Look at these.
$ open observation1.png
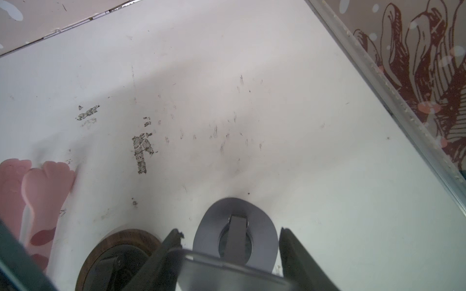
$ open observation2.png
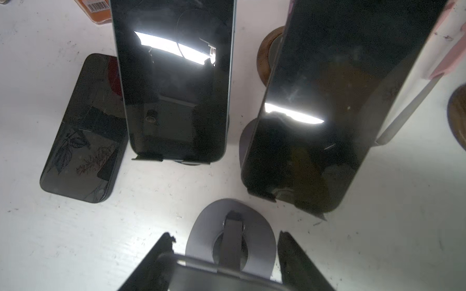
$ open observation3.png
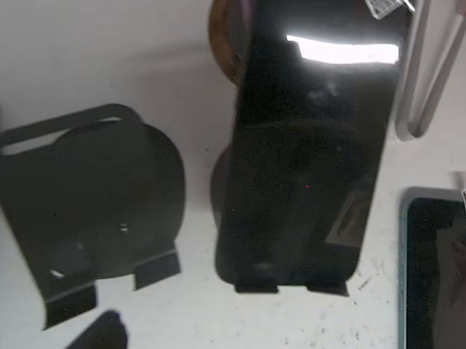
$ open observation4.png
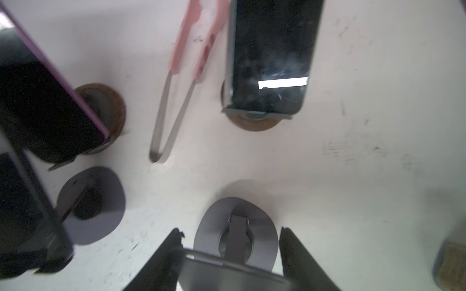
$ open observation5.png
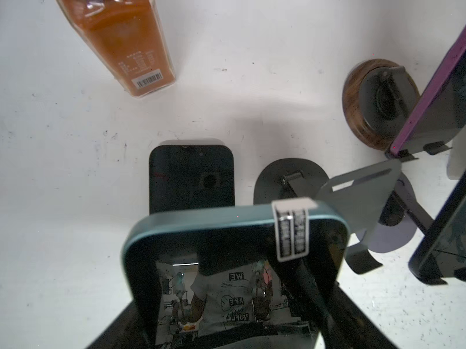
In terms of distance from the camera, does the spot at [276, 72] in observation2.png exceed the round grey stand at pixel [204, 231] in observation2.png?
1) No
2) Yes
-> 1)
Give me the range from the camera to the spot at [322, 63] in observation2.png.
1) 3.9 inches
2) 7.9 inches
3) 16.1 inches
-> 1)
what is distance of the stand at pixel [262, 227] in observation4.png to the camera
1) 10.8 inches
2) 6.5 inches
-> 2)
